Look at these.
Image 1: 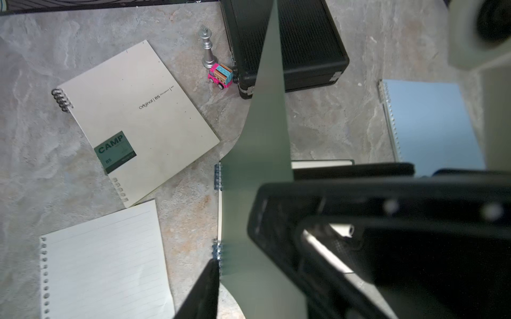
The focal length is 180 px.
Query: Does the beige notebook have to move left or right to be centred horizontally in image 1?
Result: right
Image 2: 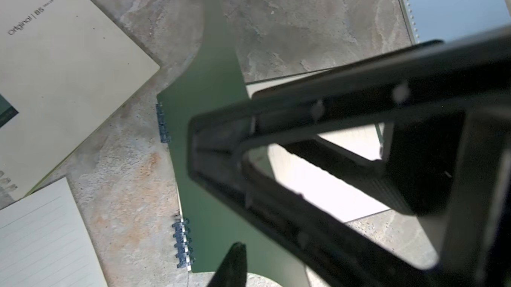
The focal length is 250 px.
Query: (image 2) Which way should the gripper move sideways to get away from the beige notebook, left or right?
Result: right
